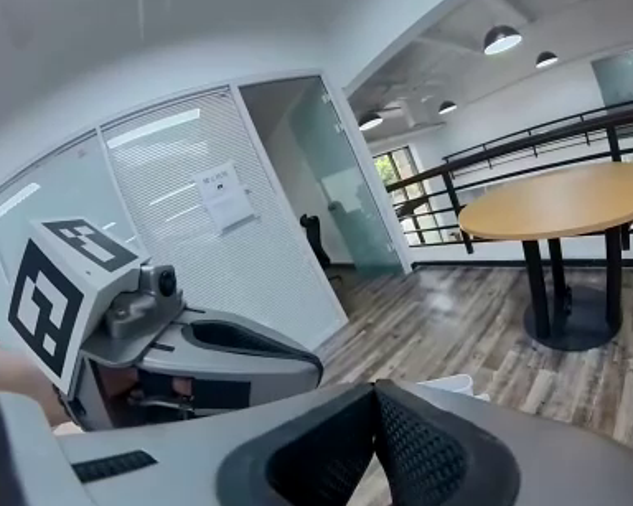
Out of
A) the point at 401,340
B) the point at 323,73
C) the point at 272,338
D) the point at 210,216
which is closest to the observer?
the point at 272,338

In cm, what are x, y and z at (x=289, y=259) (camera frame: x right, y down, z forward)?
(-23.2, 5.5, 214.7)

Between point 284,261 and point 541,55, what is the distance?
6591 mm

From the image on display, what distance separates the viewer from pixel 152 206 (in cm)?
173.7

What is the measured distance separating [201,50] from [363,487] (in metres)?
3.253

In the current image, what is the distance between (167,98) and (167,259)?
4.124 ft

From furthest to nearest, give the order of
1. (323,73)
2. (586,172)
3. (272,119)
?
1. (272,119)
2. (323,73)
3. (586,172)

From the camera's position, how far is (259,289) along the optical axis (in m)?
2.031

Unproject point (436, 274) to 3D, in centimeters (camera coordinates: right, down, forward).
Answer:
(117.1, 21.4, 226.0)

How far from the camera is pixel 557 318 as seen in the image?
3.129ft

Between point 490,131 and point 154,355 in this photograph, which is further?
point 490,131

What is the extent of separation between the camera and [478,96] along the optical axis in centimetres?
509.2

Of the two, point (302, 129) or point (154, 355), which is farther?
point (302, 129)

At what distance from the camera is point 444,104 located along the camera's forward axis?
548.6cm

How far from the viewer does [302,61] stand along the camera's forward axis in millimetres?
2263

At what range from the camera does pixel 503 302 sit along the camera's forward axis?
1364 mm

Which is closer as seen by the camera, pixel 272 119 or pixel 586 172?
pixel 586 172

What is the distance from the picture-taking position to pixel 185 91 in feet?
5.904

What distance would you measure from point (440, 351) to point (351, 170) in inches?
80.89

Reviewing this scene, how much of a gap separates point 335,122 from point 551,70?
20.550 ft

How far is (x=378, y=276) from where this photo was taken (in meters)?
3.006

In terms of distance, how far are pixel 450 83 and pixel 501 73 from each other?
1.369m

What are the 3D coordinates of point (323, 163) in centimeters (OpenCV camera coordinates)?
(6.6, -109.6, 300.7)
